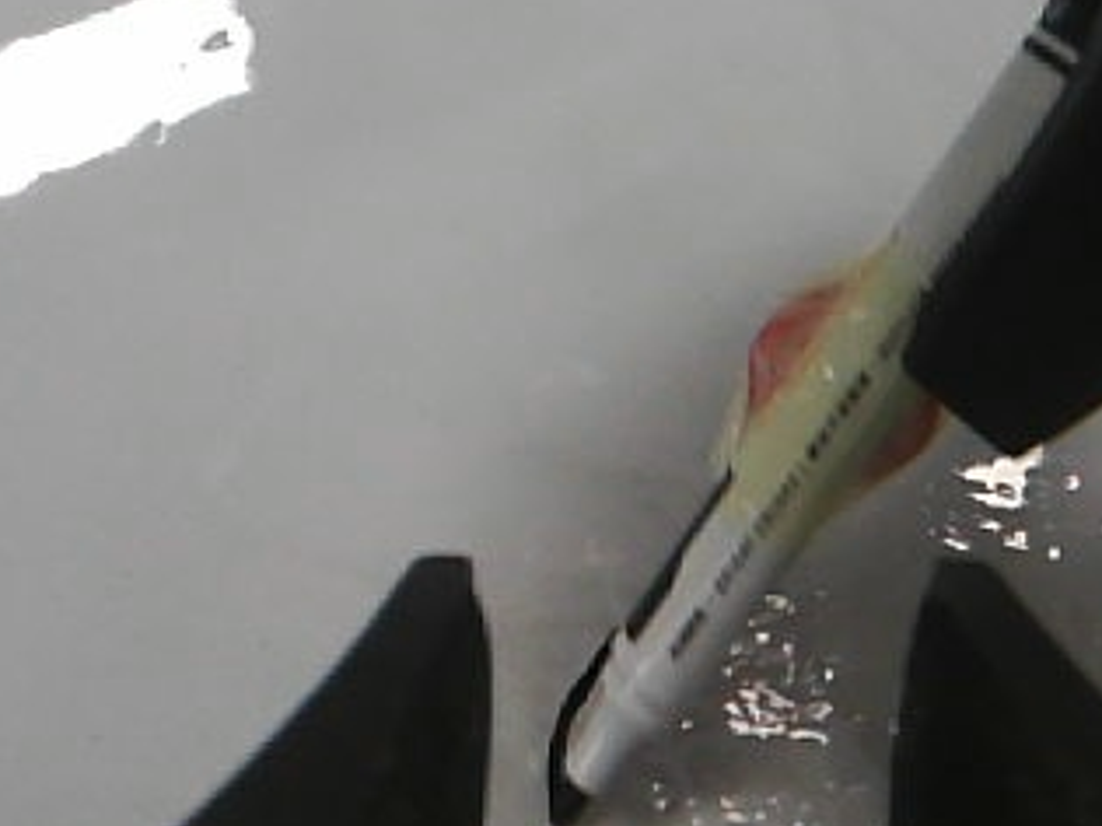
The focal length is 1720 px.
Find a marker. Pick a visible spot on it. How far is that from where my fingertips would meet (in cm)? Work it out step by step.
Where the fingertips would meet: pixel (688, 680), depth ≈ 11.6 cm
Marker: pixel (844, 400), depth ≈ 23.8 cm
Ahead = object depth - fingertip depth = 23.8 - 11.6 = 12.2 cm
Right of the fingertips ≈ 2.1 cm
Down from the fingertips ≈ -0.4 cm
Straight-line distance = √(ahead² + right² + down²) = √(12.2² + 2.1² + (-0.4)²) = 12.4 cm
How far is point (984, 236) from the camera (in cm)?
22.6
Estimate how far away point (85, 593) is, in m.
0.240
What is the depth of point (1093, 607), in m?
0.319
